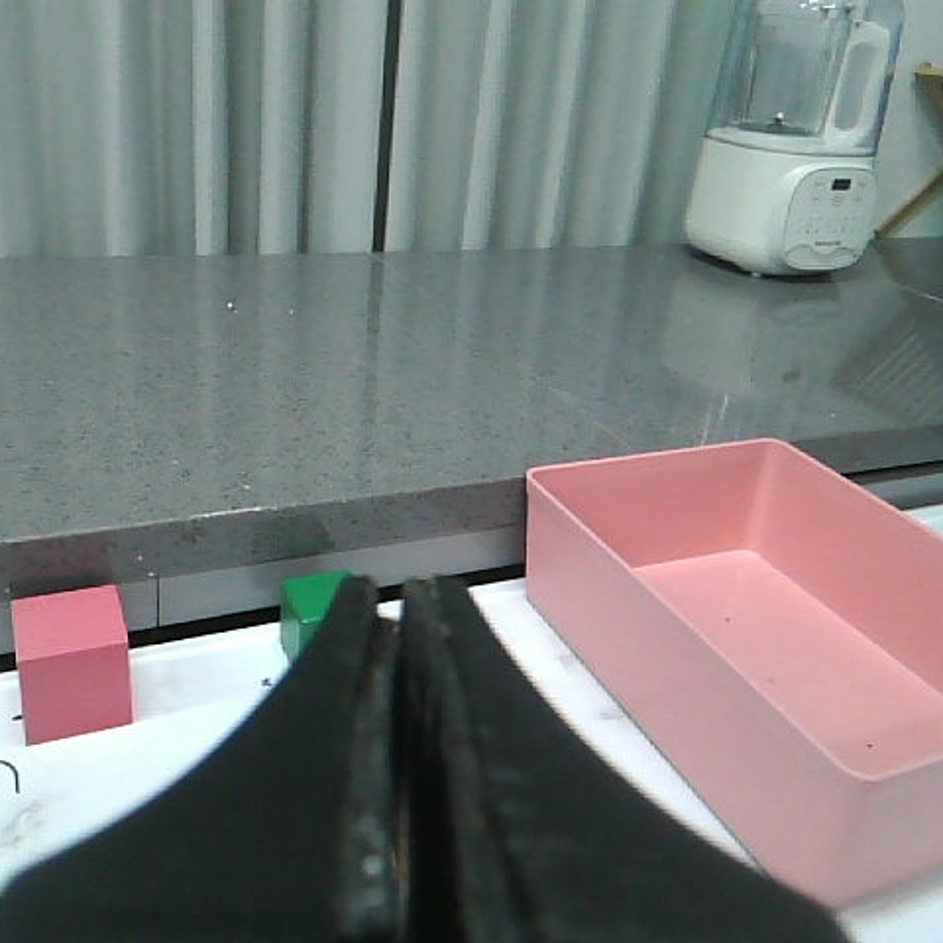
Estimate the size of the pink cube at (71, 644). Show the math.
Real size ~ 8.1 cm
Edges: (65, 592), (81, 731)
Size in the image = sqrt((81 - 65)**2 + (731 - 592)**2) = 140 px
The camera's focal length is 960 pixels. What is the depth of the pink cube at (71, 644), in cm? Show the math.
Depth = focal length * real size / size in the image = 960 * 8.1 / 140 = 55.5 cm
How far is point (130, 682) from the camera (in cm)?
60.8
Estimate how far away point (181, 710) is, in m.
0.59
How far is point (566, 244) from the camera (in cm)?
141.1
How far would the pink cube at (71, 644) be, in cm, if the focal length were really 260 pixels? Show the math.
Depth = focal length * real size / size in the image = 260 * 8.1 / 140 = 15.0 cm
